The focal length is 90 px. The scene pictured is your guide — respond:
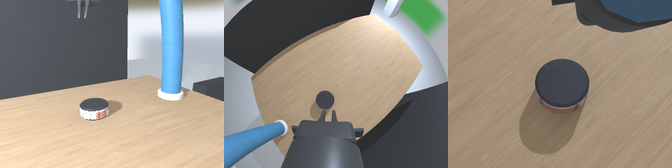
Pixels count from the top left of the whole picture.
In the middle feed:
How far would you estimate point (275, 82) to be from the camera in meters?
0.431

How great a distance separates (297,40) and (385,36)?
708 millimetres

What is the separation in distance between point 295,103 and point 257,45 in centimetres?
46.4

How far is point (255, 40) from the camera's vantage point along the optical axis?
0.326 m

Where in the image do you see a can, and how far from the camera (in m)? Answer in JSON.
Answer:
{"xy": [325, 99], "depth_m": 0.386}

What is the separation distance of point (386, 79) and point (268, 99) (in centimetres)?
71.3

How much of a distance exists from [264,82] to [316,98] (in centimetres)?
37.7

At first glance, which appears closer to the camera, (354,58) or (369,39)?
(354,58)

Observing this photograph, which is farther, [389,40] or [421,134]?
[389,40]

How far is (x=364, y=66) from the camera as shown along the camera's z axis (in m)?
0.472

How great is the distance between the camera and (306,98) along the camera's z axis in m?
0.419

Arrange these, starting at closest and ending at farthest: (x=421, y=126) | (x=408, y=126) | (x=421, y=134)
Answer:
(x=421, y=134) → (x=421, y=126) → (x=408, y=126)

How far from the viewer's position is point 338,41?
0.511m

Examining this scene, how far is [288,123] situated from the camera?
1.247 feet

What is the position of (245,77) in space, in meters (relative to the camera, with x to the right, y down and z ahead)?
(-2.081, -0.157, 1.228)

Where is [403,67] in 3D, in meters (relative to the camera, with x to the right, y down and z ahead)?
(0.491, -0.120, 0.489)

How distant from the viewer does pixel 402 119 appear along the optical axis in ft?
1.811

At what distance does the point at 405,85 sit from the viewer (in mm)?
454
